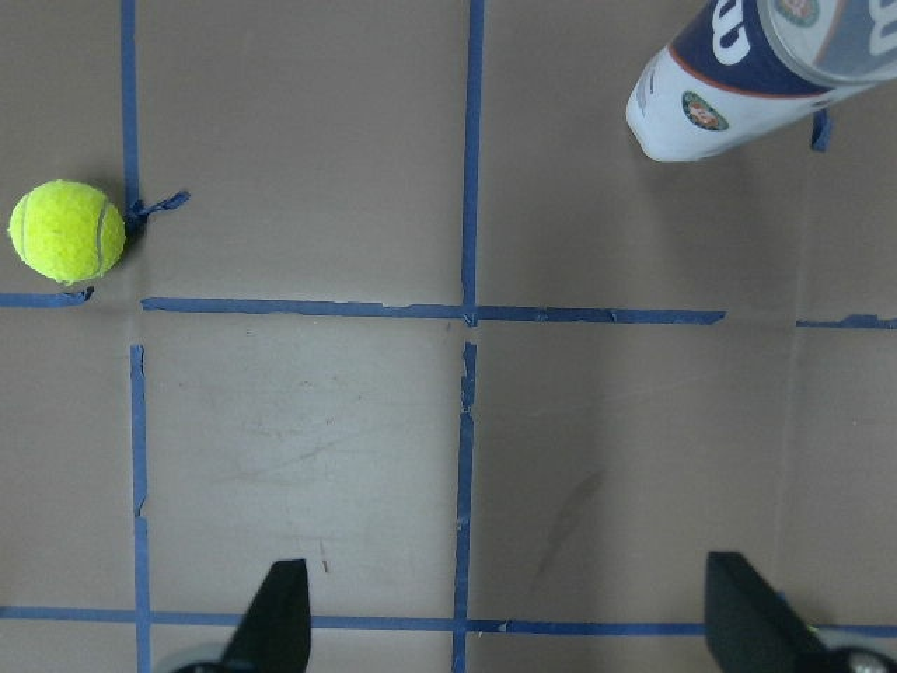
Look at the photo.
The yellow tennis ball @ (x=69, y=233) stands 6.0 centimetres high.
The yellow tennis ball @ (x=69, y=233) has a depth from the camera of 40.5 centimetres.
